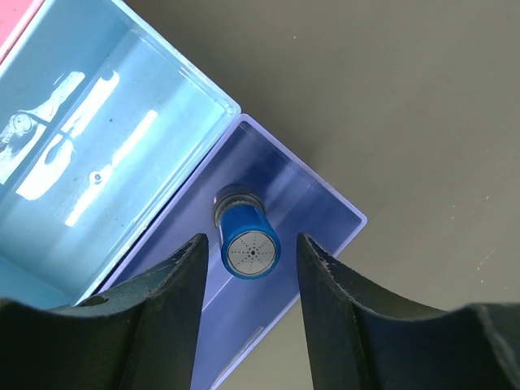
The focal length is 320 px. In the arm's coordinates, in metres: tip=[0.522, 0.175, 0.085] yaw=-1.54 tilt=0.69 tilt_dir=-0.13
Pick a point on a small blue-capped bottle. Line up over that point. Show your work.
Small blue-capped bottle: pixel (248, 244)
Going straight down, the gripper lands at: (252, 240)
Offset right in the picture: about -0.003 m
Offset up in the picture: about 0.000 m
Picture right, in the arm's axes = (cos(yaw), sin(yaw)) = (cos(-1.54), sin(-1.54)) = (0.031, -1.000)
Picture up, in the arm's axes = (-sin(yaw), cos(yaw)) = (1.000, 0.031)
Move = offset right * picture right + offset up * picture up = -0.003 * (0.031, -1.000) + 0.000 * (1.000, 0.031) = (0.000, 0.003) m
Target = tip + move = (0.522, 0.175) + (0.000, 0.003) = (0.522, 0.178) m
Length of the move = sqrt(0.000^2 + 0.003^2) = 0.003 m
Lined up to begin with (within 0.02 m)? 0.003 < 0.02, so yes
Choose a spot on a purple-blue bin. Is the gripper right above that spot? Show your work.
Purple-blue bin: pixel (285, 175)
Going straight down, the gripper lands at: (252, 240)
Offset right in the picture: about 0.028 m
Offset up in the picture: about 0.024 m
Picture right, in the arm's axes = (cos(yaw), sin(yaw)) = (cos(-1.54), sin(-1.54)) = (0.031, -1.000)
Picture up, in the arm's axes = (-sin(yaw), cos(yaw)) = (1.000, 0.031)
Move = offset right * picture right + offset up * picture up = 0.028 * (0.031, -1.000) + 0.024 * (1.000, 0.031) = (0.025, -0.027) m
Target = tip + move = (0.522, 0.175) + (0.025, -0.027) = (0.547, 0.148) m
Length of the move = sqrt(0.025^2 + (-0.027)^2) = 0.037 m
Lined up (within 0.02 m)? 0.037 >= 0.02, so no
